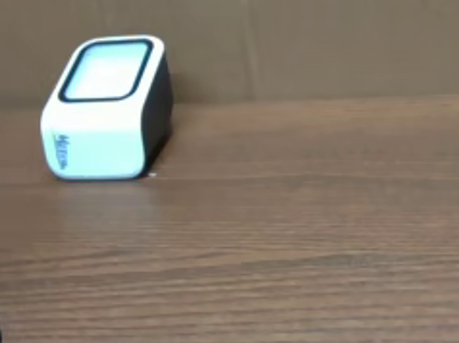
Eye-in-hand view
1. Before I do anything, I need to know how wide the white scanner is. (in cm)
about 11 cm
2. How far away does the white scanner sit from the point where this was shot? (in cm)
about 51 cm
